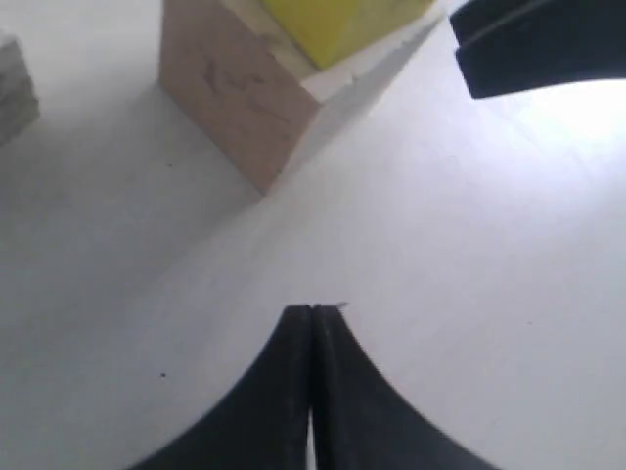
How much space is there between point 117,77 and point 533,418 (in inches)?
9.99

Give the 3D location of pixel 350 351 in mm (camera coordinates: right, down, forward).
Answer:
(8, 27, 93)

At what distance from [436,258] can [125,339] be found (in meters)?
0.150

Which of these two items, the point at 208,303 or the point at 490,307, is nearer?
the point at 208,303

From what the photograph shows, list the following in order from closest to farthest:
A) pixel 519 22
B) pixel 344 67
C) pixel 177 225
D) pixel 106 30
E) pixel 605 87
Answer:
1. pixel 519 22
2. pixel 344 67
3. pixel 177 225
4. pixel 106 30
5. pixel 605 87

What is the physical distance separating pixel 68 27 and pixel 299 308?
197 mm

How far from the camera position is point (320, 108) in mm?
161

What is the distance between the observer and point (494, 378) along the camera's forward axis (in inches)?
9.09

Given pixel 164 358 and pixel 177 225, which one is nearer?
pixel 164 358

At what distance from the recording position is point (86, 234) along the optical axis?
0.199m

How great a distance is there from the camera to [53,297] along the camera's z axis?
0.187m

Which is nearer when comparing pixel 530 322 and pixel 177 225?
pixel 177 225

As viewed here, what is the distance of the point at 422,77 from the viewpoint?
0.951ft

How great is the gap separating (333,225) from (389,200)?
36 mm

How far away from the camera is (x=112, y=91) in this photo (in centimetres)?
22.6

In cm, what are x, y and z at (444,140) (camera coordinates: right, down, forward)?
(7.7, -4.2, 27.7)

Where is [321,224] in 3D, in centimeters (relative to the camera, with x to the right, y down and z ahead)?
(0.5, 0.6, 23.3)

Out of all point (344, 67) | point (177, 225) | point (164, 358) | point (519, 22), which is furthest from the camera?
point (177, 225)

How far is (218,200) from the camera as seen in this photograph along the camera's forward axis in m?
0.222

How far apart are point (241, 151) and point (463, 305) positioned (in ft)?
0.434

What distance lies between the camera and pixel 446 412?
0.217m

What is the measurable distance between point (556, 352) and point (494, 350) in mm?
37

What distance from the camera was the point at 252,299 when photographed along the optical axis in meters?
0.210
